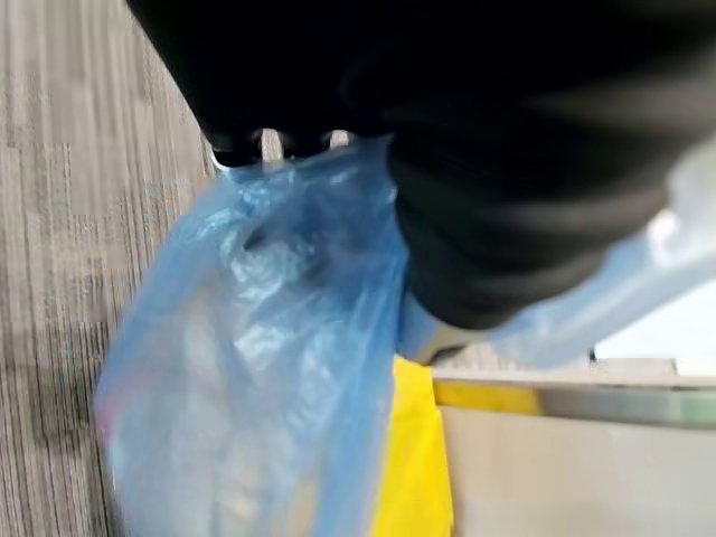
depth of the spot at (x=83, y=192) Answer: Approx. 48.7 cm
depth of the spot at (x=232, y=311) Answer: Approx. 13.6 cm
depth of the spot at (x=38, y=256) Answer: Approx. 44.7 cm
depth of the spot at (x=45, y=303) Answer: Approx. 44.6 cm
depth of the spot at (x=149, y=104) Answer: Approx. 55.9 cm
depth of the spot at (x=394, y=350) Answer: Approx. 11.3 cm
